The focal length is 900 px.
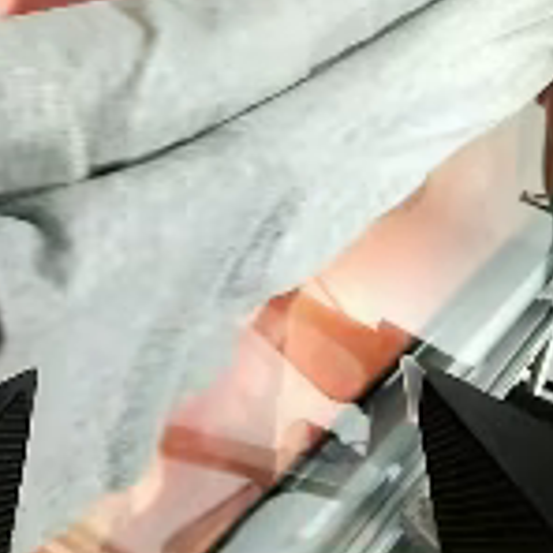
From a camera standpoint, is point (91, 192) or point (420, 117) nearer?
point (91, 192)

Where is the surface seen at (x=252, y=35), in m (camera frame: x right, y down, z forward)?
(-0.009, -0.085, 0.316)

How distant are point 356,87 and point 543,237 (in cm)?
49.2

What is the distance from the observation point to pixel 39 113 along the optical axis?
0.802ft

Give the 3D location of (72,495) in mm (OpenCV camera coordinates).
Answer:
(-76, 82, 332)

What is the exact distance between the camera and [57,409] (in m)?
0.30

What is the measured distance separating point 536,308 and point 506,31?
1.532 feet

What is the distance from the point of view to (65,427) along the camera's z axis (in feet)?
1.02

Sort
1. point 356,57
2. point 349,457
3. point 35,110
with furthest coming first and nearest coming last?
point 349,457 > point 356,57 > point 35,110

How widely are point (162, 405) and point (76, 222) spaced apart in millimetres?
115

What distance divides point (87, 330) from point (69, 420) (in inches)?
1.40

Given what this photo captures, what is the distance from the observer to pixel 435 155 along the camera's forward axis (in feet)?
1.66

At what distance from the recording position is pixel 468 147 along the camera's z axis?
55.9 cm

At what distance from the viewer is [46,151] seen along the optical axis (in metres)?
0.25

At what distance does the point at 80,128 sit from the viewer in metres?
0.26

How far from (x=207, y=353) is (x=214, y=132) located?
0.11 metres

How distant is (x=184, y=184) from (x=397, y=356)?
0.35m

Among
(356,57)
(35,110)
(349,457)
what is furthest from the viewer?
(349,457)

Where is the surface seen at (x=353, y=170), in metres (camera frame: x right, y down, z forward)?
(0.036, -0.050, 0.422)

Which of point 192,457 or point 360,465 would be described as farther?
point 360,465

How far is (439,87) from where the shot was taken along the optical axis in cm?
46.9

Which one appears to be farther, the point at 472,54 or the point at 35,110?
the point at 472,54

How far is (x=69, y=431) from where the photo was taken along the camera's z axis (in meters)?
0.31
